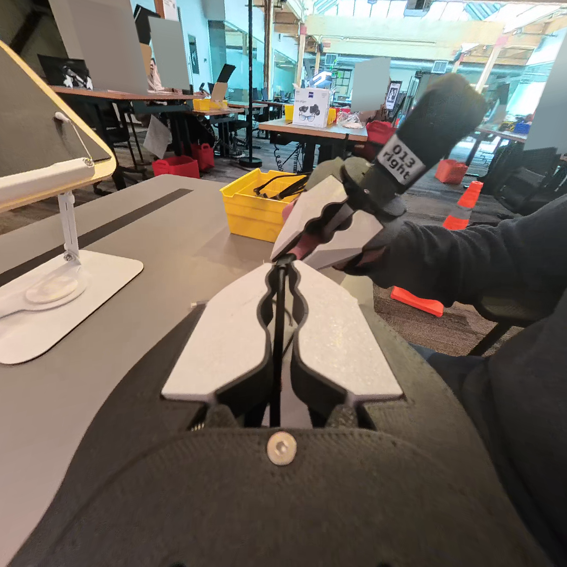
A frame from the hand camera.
Q1. Depth-wise, which is further back, the yellow plastic bin @ x=254, y=211 or pixel x=63, y=398?
A1. The yellow plastic bin @ x=254, y=211.

Q2. How far does the camera sit from pixel x=255, y=332? Answer in mm.
A2. 82mm.

Q3. Judging from the image, how far is the yellow plastic bin @ x=254, y=211 from pixel x=218, y=525? Answer in mm.
A3. 505mm.

Q4. In terms of depth, which comes first from the camera: pixel x=407, y=306 or pixel x=37, y=499?
A4. Pixel x=37, y=499.

